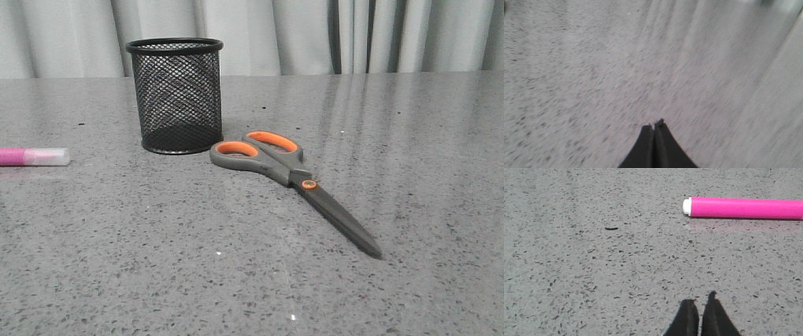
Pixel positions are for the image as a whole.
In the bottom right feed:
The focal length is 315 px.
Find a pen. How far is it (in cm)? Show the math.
Location: (765, 209)
Opposite edges: (764, 219), (764, 199)
Size in pixels = 219 - 199 = 20 px
Real size ≈ 1.5 cm
Distance = focal length · real size / size in pixels = 315 · 1.5 / 20 = 23.6 cm
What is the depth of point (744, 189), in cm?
30.3
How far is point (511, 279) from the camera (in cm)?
18.9
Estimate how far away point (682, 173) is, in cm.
32.6
